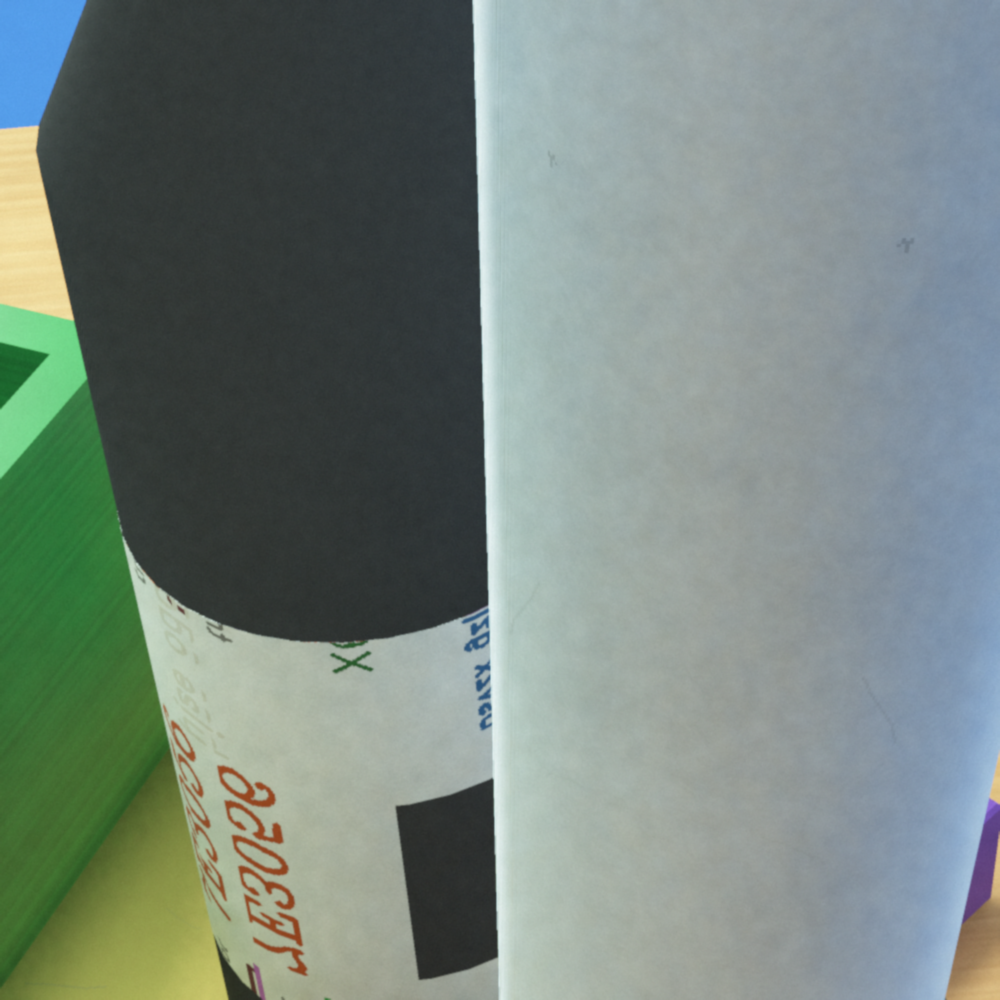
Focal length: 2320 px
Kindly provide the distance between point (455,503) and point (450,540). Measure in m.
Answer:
0.008 metres
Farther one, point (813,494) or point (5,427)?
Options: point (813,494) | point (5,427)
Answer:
point (5,427)
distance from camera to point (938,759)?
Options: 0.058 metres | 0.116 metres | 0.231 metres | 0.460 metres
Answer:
0.231 metres
